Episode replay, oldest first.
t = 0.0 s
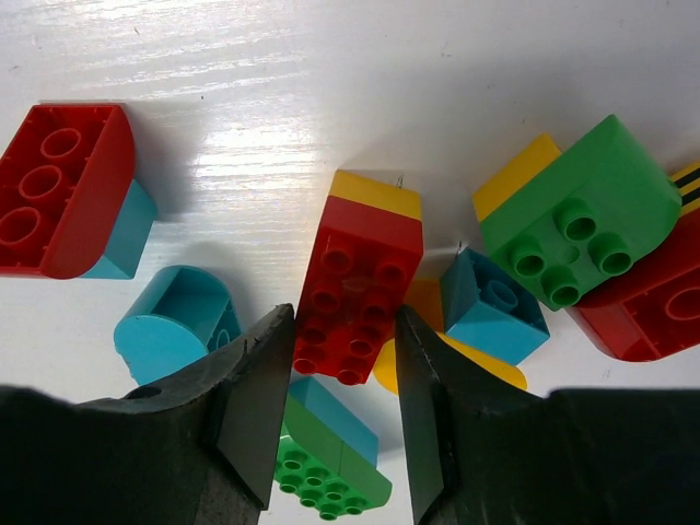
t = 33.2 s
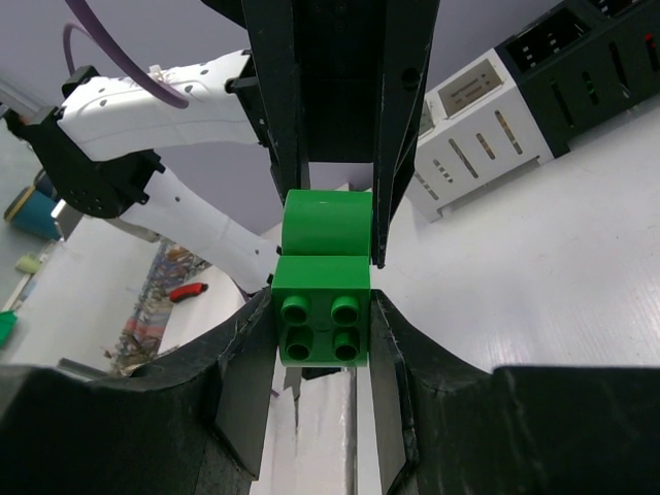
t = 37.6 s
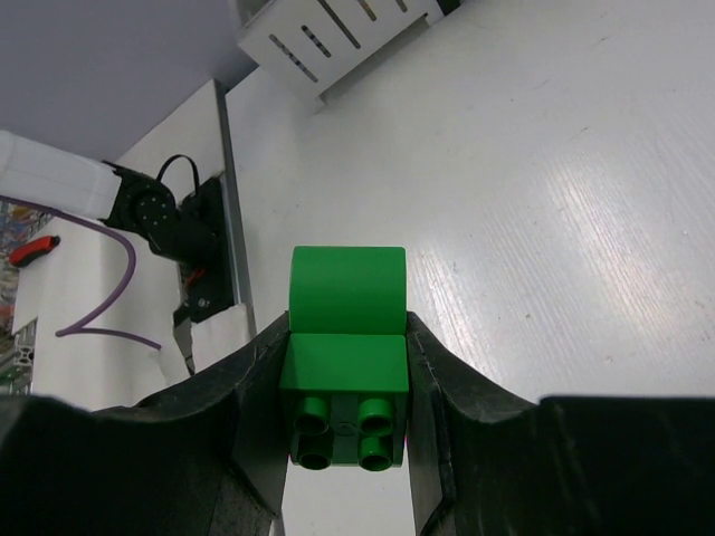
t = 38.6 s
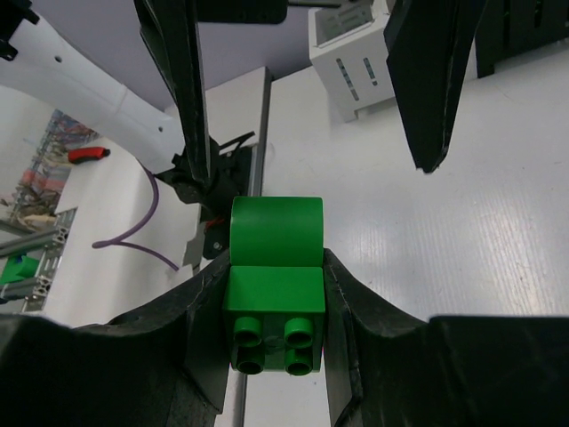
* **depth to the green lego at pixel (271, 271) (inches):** 5
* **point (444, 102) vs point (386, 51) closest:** point (444, 102)
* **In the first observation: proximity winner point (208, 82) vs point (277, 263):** point (208, 82)
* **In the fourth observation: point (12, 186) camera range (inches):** 74
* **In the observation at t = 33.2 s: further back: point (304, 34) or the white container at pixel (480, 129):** white container at pixel (480, 129)
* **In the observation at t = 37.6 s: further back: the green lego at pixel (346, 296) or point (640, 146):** point (640, 146)
